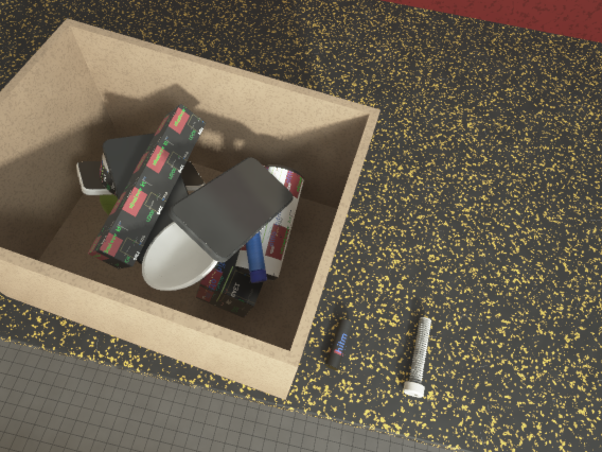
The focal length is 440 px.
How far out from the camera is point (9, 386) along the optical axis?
1127 mm

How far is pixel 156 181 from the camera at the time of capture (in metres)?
0.481

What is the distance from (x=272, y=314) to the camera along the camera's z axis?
1.988ft

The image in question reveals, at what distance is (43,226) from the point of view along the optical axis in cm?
60.4

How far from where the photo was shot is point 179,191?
0.520 m

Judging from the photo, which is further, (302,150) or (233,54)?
(233,54)

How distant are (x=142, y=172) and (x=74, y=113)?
0.671 feet

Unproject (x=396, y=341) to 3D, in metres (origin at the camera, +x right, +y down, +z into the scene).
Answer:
(0.130, 0.156, 0.606)

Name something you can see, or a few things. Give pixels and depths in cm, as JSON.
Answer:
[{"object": "battery", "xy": [338, 344], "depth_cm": 57.9}, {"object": "bowl", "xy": [175, 260], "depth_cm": 47.4}, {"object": "bolt", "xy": [419, 360], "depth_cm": 57.7}, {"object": "phone", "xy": [231, 208], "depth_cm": 44.8}]

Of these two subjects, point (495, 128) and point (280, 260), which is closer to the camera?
point (280, 260)

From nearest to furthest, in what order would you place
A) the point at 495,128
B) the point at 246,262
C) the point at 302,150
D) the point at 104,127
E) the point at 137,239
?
the point at 137,239, the point at 246,262, the point at 302,150, the point at 104,127, the point at 495,128

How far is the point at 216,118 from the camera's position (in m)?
0.595

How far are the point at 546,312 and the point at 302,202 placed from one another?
15.25 inches

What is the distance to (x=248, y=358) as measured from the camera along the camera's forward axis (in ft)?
1.316

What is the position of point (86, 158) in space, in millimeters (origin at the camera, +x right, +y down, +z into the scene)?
(-319, -100, 650)

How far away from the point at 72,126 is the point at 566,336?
0.742 m

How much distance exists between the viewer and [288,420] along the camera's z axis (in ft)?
3.753

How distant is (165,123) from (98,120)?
19.6 centimetres
